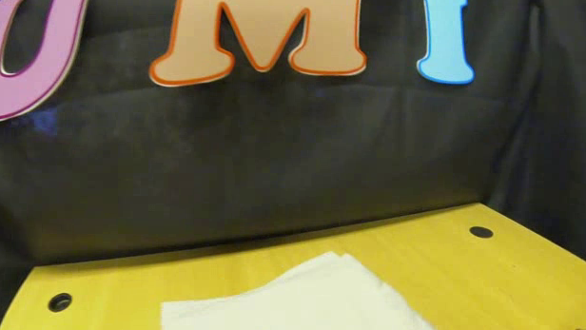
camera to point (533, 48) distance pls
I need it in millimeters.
around 567 mm
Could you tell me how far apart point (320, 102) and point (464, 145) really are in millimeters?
around 353 mm
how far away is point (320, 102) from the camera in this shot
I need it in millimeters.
around 464 mm
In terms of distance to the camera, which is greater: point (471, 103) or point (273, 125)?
point (471, 103)
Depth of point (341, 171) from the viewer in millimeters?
around 511 mm
